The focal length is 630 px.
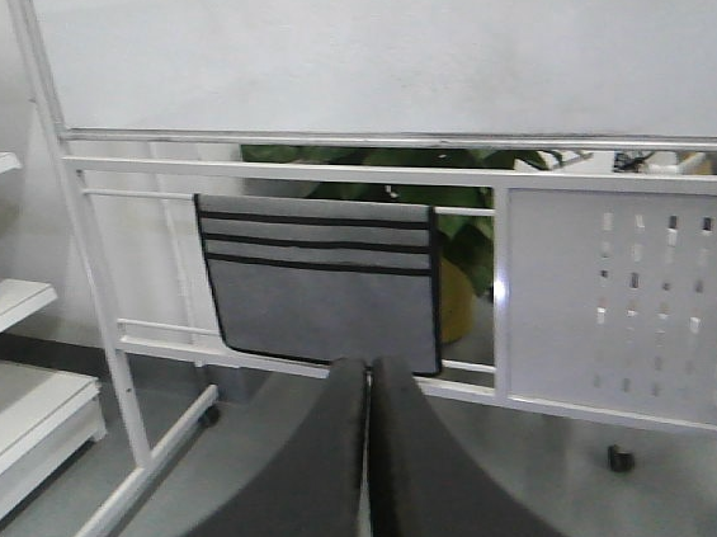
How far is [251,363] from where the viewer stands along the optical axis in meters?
1.089

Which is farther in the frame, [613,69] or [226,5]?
[226,5]

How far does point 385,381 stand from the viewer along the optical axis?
103 millimetres

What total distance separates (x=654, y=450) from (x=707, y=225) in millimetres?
741

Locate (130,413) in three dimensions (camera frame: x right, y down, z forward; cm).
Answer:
(-45.8, 29.0, 128.3)

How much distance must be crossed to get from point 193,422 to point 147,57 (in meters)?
0.906

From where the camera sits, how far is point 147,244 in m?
1.443

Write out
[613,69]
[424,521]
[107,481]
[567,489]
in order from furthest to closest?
[107,481] → [567,489] → [613,69] → [424,521]

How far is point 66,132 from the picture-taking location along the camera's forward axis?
3.450 ft

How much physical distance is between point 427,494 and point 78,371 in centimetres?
197.1

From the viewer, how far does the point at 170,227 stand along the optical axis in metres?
1.305

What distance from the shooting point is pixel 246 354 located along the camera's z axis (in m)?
1.089

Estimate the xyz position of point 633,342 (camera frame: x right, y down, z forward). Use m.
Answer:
(0.365, 0.098, 0.834)

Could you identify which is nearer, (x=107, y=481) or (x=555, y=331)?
(x=555, y=331)

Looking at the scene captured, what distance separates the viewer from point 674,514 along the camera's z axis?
1235mm

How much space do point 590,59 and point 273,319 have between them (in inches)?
23.92

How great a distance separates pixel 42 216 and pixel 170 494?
79.4 cm

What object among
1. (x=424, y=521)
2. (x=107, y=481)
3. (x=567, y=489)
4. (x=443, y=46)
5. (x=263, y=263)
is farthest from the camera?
(x=107, y=481)

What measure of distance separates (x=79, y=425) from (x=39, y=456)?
0.116 m

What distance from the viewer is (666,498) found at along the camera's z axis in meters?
1.226

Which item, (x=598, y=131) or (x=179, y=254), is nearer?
(x=598, y=131)

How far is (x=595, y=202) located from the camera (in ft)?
2.510

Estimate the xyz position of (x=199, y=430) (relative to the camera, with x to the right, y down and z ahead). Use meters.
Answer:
(-0.382, 0.392, 1.538)
